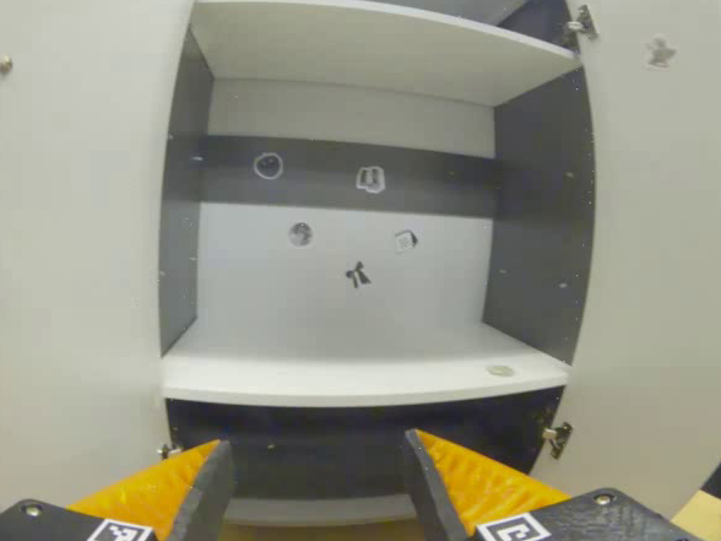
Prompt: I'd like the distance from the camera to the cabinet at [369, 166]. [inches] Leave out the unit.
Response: 25.2

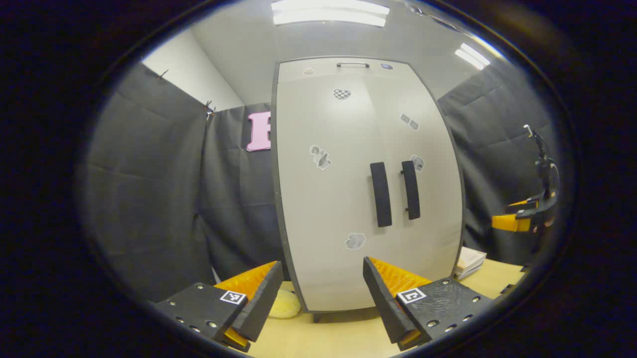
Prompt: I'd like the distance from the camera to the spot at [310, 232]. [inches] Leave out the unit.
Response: 14.0

